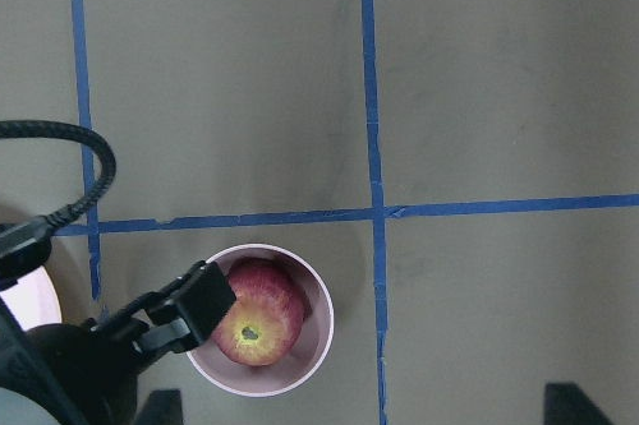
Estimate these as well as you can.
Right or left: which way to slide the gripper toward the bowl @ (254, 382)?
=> Left.
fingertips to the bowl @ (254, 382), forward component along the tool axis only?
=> 30 centimetres.
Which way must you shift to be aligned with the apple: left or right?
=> Left.
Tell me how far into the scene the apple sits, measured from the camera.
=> 44 centimetres.
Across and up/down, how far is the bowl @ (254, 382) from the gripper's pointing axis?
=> Left by 6 centimetres; down by 13 centimetres.
